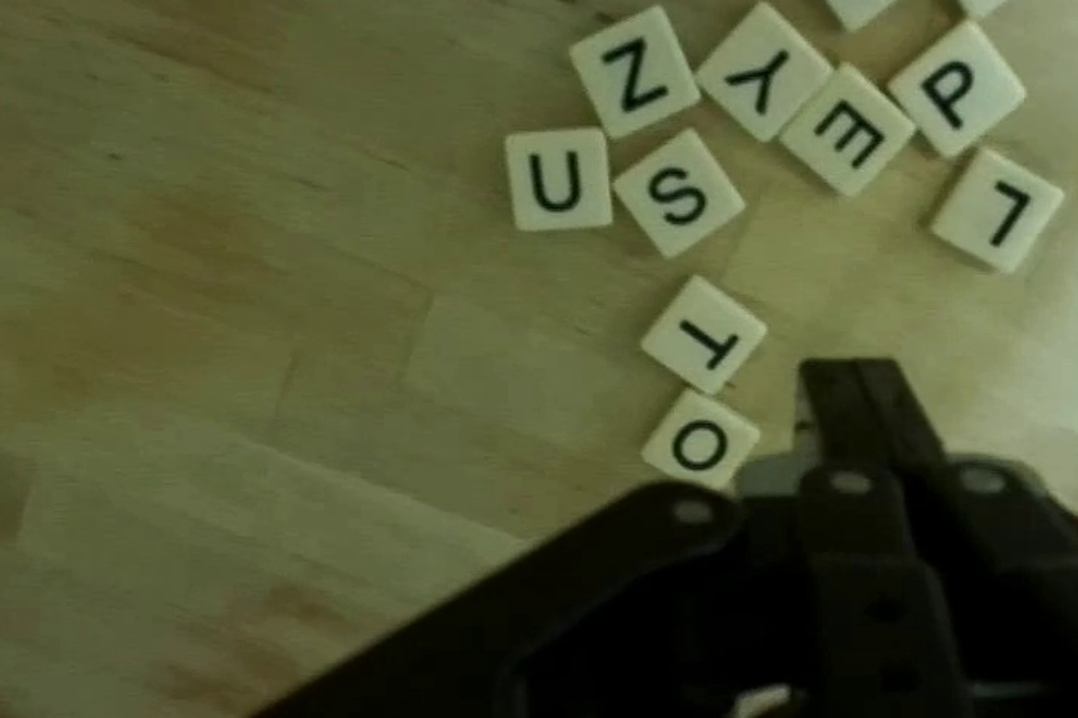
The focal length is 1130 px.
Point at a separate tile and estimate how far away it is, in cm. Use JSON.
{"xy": [962, 91], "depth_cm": 20.7}
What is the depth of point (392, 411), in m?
0.234
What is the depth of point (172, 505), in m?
0.243
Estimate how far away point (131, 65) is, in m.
0.209
